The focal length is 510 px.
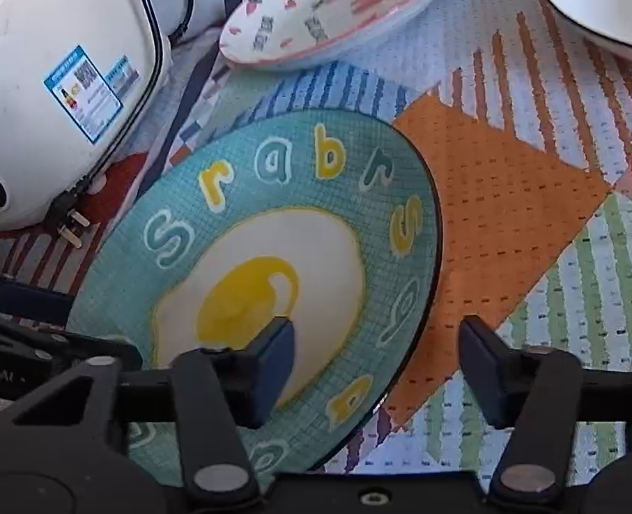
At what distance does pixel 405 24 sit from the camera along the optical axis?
1.020 ft

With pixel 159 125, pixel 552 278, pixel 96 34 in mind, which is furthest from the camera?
pixel 159 125

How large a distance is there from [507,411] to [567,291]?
0.088 m

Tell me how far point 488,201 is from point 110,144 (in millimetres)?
277

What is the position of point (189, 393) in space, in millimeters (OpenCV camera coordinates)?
(-21, 23, 83)

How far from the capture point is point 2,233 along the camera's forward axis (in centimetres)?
39.8

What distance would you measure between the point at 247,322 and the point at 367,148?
90 millimetres

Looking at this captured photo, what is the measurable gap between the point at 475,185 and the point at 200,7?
398mm

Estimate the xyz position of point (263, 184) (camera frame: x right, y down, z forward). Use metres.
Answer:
(-0.026, -0.036, 0.256)

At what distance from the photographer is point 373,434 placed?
16.5 cm

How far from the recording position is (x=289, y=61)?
0.305 meters

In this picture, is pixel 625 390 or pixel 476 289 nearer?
pixel 625 390

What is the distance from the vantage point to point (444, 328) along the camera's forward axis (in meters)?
0.175

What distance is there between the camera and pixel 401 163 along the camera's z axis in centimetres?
19.9

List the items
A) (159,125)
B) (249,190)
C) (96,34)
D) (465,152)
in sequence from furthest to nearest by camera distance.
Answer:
(159,125) > (96,34) > (249,190) > (465,152)

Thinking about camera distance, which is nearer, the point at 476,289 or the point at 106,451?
the point at 106,451

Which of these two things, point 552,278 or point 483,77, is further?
point 483,77

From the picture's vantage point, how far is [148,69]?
0.384 metres

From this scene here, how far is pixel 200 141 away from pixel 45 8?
0.150 metres

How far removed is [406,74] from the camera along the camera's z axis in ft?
0.905

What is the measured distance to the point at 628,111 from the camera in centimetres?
18.7

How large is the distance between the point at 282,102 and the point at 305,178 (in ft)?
0.311

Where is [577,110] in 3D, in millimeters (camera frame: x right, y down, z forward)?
(114, -64, 202)
